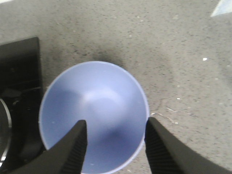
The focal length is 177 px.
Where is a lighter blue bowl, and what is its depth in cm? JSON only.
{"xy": [93, 115], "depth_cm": 30.0}
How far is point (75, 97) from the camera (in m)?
0.30
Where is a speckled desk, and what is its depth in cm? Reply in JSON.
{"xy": [181, 54], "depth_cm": 31.5}
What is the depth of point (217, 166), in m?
0.07
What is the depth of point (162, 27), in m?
0.33
